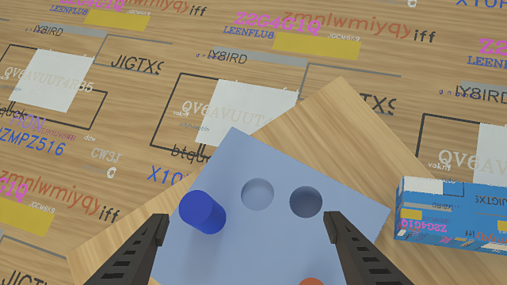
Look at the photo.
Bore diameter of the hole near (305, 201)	2.8 centimetres
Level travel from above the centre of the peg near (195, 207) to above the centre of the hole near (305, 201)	8.5 centimetres
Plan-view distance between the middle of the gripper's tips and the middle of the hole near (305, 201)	5.2 centimetres
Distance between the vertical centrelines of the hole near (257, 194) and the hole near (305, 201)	4.4 centimetres
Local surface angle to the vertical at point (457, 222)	90 deg
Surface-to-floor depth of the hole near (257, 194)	0.7 centimetres
